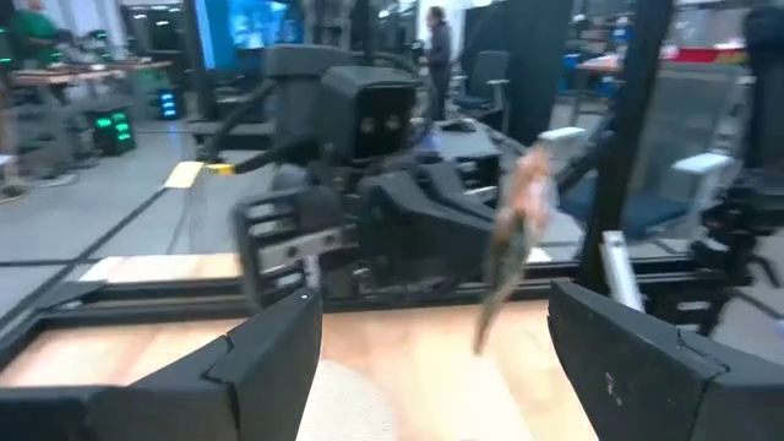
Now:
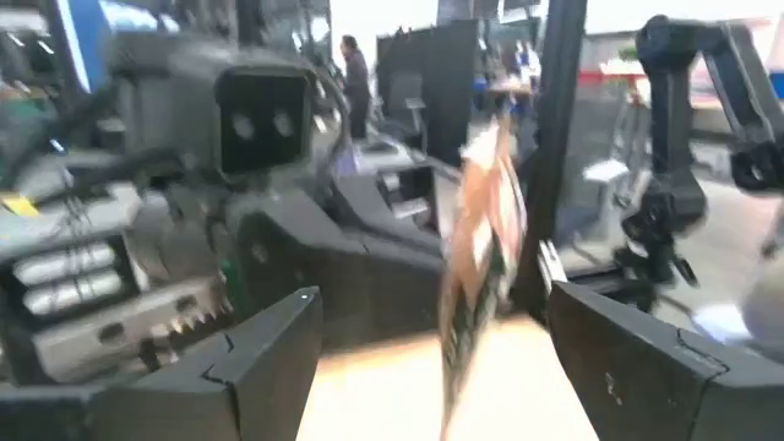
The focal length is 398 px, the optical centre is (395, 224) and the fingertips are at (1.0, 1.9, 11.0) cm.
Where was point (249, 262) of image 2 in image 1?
[371, 218]
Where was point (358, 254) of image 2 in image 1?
[442, 218]
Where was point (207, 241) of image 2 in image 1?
[340, 202]
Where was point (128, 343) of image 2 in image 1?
[299, 258]
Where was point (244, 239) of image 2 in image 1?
[369, 203]
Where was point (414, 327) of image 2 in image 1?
[476, 276]
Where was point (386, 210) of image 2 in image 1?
[462, 189]
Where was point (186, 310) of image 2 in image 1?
[329, 243]
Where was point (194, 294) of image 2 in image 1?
[332, 234]
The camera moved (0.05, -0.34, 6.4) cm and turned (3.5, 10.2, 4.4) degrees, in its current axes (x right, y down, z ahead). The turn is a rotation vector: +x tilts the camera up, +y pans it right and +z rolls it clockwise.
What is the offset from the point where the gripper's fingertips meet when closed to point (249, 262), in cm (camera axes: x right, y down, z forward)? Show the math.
Match in image 1: (371, 218)
Lens distortion: small
Corrected for the turn = (371, 218) rotated by (-3.5, -10.2, -4.4) degrees = (299, 247)
Shift in x = 299 - 249 = 50 px
Pixels from centre = 299 - 395 = -96 px
Depth = (focal length * move right - pixels from centre * move ahead) / shift = (398 * 0.05 - (-96) * 6.4) / 50 = (19.9 - (-614.4)) / 50 = 634.3 / 50 = 12.7 cm
Right of the camera = (x - centre x) * depth / focal length = (249 - 395) * 12.7 / 398 = -4.7 cm
Down from the camera = (y - centre y) * depth / focal length = (262 - 224) * 12.7 / 398 = 1.2 cm
Offset = (right, down, depth) - fingertips = (-4.7, 1.2, 12.7) - (1.0, 1.9, 11.0) = (-5.7, -0.7, 1.7) cm
Would the fingertips close on that exact spot? no
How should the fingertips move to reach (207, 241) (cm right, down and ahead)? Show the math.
Match in image 1: (340, 202)
Lens distortion: small
Corrected for the turn = (340, 202) rotated by (-3.5, -10.2, -4.4) degrees = (265, 233)
Shift in x = 265 - 207 = 58 px
Pixels from centre = 265 - 395 = -130 px
Depth = (focal length * move right - pixels from centre * move ahead) / shift = (398 * 0.05 - (-130) * 6.4) / 58 = (19.9 - (-832)) / 58 = 851.9 / 58 = 14.7 cm
Right of the camera = (x - centre x) * depth / focal length = (207 - 395) * 14.7 / 398 = -6.9 cm
Down from the camera = (y - centre y) * depth / focal length = (241 - 224) * 14.7 / 398 = 0.6 cm
Offset = (right, down, depth) - fingertips = (-6.9, 0.6, 14.7) - (1.0, 1.9, 11.0) = (-7.9, -1.3, 3.7) cm
Would the fingertips close on that exact spot? no
